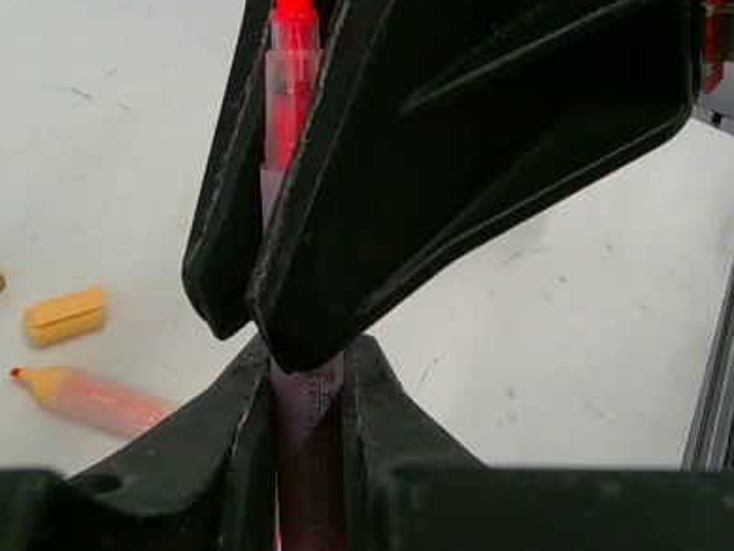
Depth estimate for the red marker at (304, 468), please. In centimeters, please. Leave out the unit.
11.7
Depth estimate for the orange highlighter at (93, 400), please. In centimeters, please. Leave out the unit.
38.6
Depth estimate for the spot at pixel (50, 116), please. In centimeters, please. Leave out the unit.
50.9
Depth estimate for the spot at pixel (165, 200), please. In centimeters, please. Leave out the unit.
48.3
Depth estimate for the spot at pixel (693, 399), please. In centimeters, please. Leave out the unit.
46.6
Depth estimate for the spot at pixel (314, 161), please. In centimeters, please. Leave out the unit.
9.2
